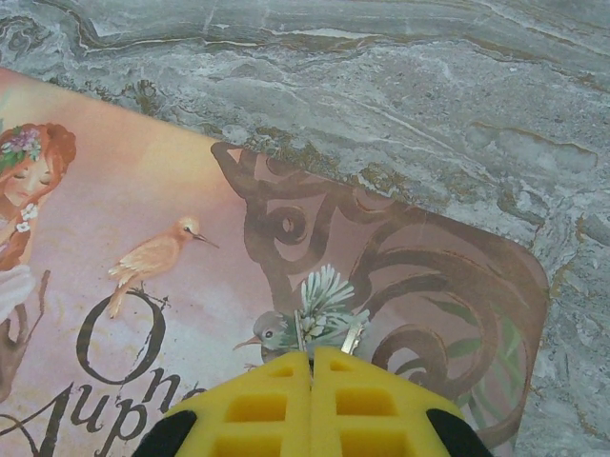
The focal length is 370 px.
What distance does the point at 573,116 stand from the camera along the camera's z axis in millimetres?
210

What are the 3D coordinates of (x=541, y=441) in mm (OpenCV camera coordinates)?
(104, 94, 162)

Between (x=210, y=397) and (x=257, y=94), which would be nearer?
(x=210, y=397)

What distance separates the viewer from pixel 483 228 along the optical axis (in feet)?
0.64

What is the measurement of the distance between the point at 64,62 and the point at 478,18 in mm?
282

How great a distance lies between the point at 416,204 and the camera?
0.660ft

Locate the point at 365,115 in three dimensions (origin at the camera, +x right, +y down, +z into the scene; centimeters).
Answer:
(3.5, -6.7, 22.3)

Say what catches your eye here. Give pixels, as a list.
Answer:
- box lid [190, 209]
- key [352, 335]

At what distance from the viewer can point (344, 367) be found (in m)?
0.08

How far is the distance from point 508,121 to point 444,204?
66 millimetres

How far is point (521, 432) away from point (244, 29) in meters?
0.28

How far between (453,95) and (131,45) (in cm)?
21.9

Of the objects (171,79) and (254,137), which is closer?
(254,137)

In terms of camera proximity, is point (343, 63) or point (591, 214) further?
point (343, 63)

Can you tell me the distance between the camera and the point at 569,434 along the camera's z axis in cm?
16.2

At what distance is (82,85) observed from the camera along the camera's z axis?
250 millimetres

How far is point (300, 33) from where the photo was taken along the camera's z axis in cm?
24.7

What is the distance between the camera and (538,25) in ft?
0.76
